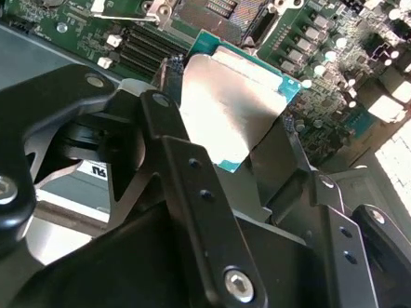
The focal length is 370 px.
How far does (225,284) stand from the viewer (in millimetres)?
63

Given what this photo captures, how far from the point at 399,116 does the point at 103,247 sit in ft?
0.927

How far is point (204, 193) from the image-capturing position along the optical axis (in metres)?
0.081

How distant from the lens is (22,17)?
0.269m

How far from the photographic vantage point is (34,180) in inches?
3.67

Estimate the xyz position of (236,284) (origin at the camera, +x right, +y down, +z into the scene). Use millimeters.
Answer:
(5, 22, 65)

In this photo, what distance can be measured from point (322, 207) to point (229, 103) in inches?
2.34

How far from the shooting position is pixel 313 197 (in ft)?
0.372

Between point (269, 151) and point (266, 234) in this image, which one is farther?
point (269, 151)

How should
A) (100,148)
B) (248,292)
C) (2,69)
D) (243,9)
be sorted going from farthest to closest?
(243,9), (2,69), (100,148), (248,292)

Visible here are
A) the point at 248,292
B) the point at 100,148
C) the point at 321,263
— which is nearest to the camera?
the point at 248,292

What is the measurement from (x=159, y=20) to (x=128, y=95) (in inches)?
6.74

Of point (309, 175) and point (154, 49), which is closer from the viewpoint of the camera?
point (309, 175)

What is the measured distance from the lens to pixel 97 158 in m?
0.106

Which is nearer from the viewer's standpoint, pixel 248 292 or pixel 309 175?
pixel 248 292

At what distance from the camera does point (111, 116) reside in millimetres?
102

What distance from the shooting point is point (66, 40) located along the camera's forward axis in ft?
0.924

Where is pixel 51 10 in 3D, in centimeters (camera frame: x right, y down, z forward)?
(-11.6, -10.8, 26.6)

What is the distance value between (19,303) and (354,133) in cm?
31.8

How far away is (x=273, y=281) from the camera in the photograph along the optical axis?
0.260 feet

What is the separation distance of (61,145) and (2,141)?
2.9cm

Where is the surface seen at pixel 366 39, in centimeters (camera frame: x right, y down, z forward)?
(12.4, -8.8, 28.0)

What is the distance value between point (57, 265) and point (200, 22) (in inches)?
9.45
